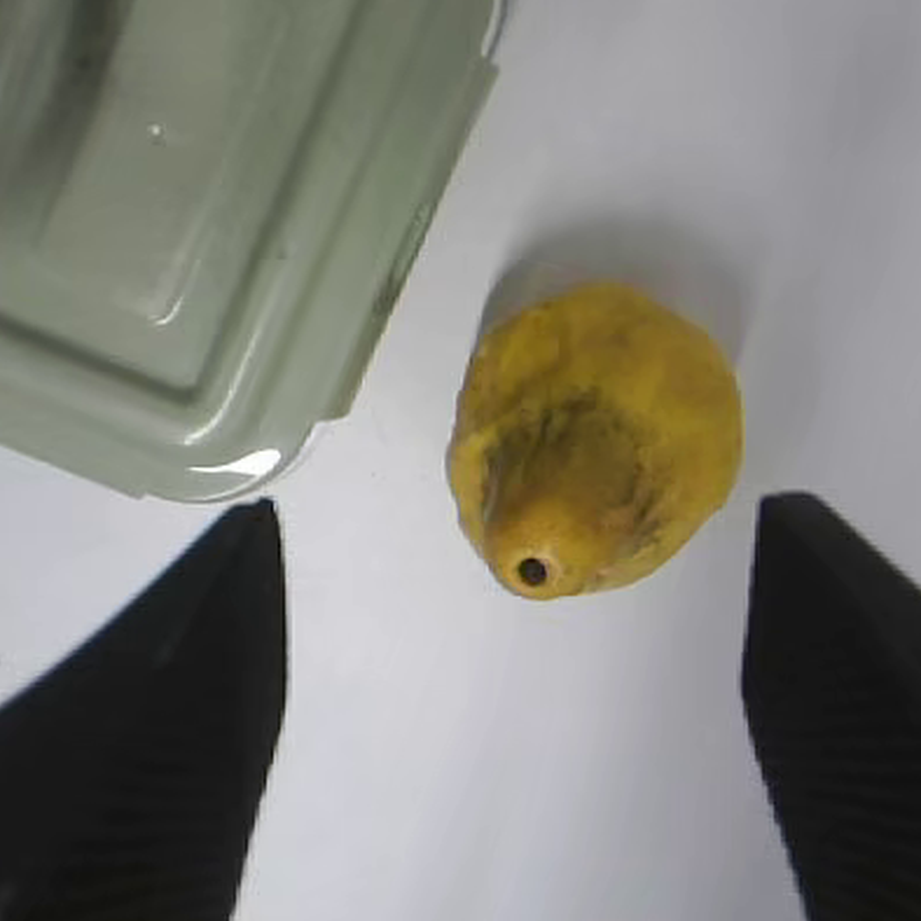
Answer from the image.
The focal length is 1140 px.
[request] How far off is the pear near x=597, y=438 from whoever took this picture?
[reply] Approximately 0.232 metres
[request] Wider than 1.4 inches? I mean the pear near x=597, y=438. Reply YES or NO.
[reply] YES
